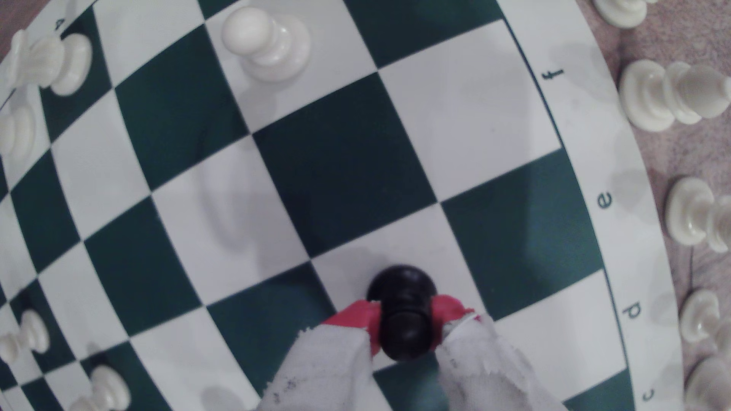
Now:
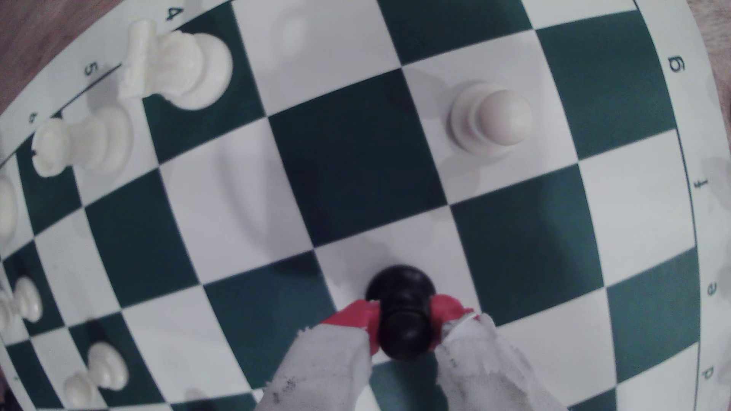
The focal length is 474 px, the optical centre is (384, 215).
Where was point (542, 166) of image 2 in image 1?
[337, 81]
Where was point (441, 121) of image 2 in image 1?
[237, 59]
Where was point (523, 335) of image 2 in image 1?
[349, 261]
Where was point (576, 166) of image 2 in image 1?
[374, 74]
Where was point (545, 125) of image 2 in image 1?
[335, 41]
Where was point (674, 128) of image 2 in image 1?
[500, 18]
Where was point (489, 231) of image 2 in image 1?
[291, 154]
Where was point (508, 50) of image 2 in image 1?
out of view
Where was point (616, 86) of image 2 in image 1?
out of view
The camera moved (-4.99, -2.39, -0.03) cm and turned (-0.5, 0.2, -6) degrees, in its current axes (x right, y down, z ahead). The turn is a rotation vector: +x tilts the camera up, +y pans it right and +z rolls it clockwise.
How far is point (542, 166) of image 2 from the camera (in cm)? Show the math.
Same point in image 1: (337, 81)
Lens distortion: too large to triangulate
Depth: about 11.6 cm
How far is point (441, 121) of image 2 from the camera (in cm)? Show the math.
Same point in image 1: (237, 59)
Lens distortion: too large to triangulate
Depth: about 11.6 cm
